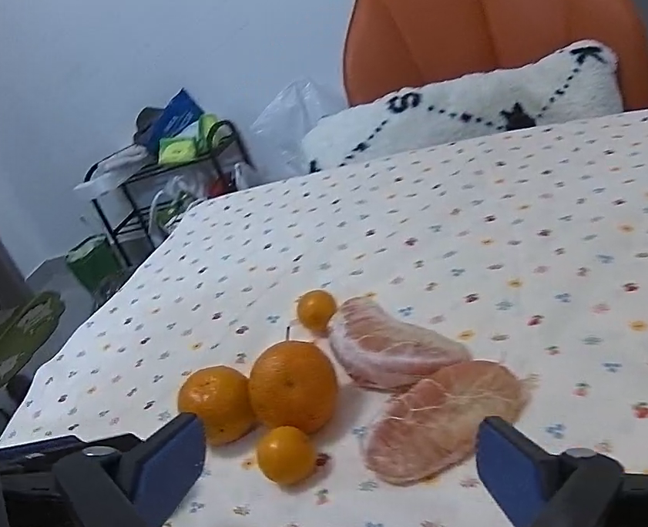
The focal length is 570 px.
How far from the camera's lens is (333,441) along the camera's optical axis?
255 mm

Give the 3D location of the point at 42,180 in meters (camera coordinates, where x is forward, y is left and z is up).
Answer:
(2.460, 1.321, 0.397)

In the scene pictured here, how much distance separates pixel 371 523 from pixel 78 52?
230.7cm

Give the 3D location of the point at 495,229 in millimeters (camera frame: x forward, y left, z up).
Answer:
(359, -110, 23)

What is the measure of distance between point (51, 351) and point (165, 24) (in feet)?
4.344

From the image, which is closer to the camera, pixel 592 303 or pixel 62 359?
pixel 592 303

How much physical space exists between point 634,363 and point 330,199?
1.024 ft

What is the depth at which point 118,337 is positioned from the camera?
1.346ft

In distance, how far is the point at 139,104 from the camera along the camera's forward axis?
6.964 ft

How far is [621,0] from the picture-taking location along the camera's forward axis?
700 millimetres

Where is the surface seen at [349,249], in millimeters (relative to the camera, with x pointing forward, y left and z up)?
(403, -18, 10)

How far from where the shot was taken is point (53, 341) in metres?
2.133

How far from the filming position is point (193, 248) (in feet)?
1.653

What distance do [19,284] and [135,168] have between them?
110.2 centimetres

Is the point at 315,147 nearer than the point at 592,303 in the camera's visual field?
No

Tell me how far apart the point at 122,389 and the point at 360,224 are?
0.688 ft

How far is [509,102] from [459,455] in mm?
660

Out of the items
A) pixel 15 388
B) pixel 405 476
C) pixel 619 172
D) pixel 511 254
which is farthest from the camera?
pixel 15 388

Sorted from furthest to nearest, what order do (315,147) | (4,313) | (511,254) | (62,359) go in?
(4,313) → (315,147) → (62,359) → (511,254)

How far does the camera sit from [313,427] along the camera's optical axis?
253 millimetres

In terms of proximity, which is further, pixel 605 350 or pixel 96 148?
pixel 96 148

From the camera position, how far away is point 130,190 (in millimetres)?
2107

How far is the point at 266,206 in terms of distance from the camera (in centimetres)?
52.7
